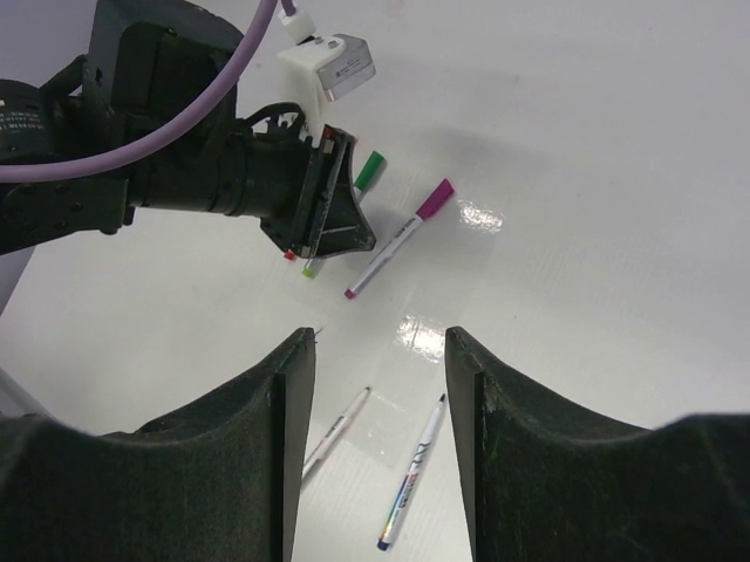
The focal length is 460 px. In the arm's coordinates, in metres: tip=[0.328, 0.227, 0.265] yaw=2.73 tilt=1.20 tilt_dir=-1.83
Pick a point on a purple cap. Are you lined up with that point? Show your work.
Purple cap: pixel (441, 193)
Going straight down, the gripper lands at: (496, 384)
Error right in the image ≈ -0.035 m
Error up in the image ≈ 0.169 m
Image right, in the arm's axes = (cos(yaw), sin(yaw)) = (cos(2.73), sin(2.73)) = (-0.916, 0.400)
Image up, in the arm's axes = (-sin(yaw), cos(yaw)) = (-0.400, -0.916)
Move = error right * image right + error up * image up = -0.035 * (-0.916, 0.400) + 0.169 * (-0.400, -0.916) = (-0.036, -0.169) m
Goal = tip + move = (0.328, 0.227) + (-0.036, -0.169) = (0.292, 0.058) m
Distance to move = sqrt((-0.036)^2 + (-0.169)^2) = 0.173 m
Lined up (within 0.02 m)? 0.173 >= 0.02, so no
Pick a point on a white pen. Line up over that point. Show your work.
White pen: pixel (319, 453)
Going straight down, the gripper lands at: (496, 384)
Error right in the image ≈ -0.157 m
Error up in the image ≈ -0.057 m
Image right, in the arm's axes = (cos(yaw), sin(yaw)) = (cos(2.73), sin(2.73)) = (-0.916, 0.400)
Image up, in the arm's axes = (-sin(yaw), cos(yaw)) = (-0.400, -0.916)
Move = error right * image right + error up * image up = -0.157 * (-0.916, 0.400) + (-0.057) * (-0.400, -0.916) = (0.167, -0.011) m
Goal = tip + move = (0.328, 0.227) + (0.167, -0.011) = (0.495, 0.216) m
Distance to move = sqrt(0.167^2 + (-0.011)^2) = 0.167 m
Already lined up (within 0.02 m)? 0.167 >= 0.02, so no
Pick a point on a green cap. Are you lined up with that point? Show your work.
Green cap: pixel (376, 160)
Going straight down, the gripper lands at: (496, 384)
Error right in the image ≈ -0.096 m
Error up in the image ≈ 0.215 m
Image right, in the arm's axes = (cos(yaw), sin(yaw)) = (cos(2.73), sin(2.73)) = (-0.916, 0.400)
Image up, in the arm's axes = (-sin(yaw), cos(yaw)) = (-0.400, -0.916)
Move = error right * image right + error up * image up = -0.096 * (-0.916, 0.400) + 0.215 * (-0.400, -0.916) = (0.002, -0.235) m
Goal = tip + move = (0.328, 0.227) + (0.002, -0.235) = (0.330, -0.008) m
Distance to move = sqrt(0.002^2 + (-0.235)^2) = 0.235 m
Lined up (within 0.02 m)? 0.235 >= 0.02, so no
